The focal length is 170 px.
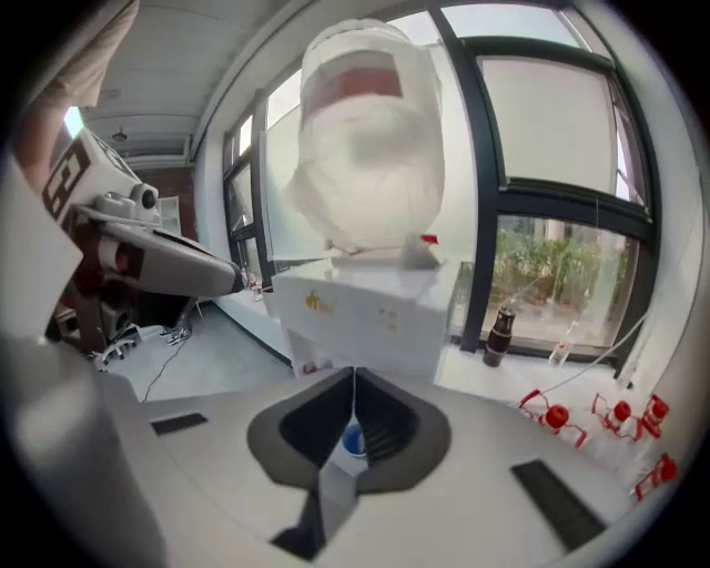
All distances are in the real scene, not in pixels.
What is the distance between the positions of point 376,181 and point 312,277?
0.488 feet

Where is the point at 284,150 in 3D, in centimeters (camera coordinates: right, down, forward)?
(-58.7, -109.1, 108.2)

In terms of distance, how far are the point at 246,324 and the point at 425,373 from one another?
1.742 metres

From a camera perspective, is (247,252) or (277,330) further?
(247,252)

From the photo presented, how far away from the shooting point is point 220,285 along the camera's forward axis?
99 millimetres

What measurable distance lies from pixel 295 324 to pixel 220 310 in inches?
108.62

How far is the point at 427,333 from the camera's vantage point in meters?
0.137

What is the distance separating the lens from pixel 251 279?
1880mm

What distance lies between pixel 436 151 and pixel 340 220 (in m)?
0.168

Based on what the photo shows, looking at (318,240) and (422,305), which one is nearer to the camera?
(422,305)

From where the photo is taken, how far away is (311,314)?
0.759ft

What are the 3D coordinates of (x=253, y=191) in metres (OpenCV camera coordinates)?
(-0.937, -0.844, 1.261)

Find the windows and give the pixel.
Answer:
(555, 133)

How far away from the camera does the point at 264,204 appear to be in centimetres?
134.0

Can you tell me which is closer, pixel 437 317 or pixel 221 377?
pixel 437 317

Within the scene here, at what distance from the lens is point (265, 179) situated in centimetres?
129.4

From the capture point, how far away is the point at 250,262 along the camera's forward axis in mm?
1806

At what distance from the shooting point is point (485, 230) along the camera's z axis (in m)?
0.532
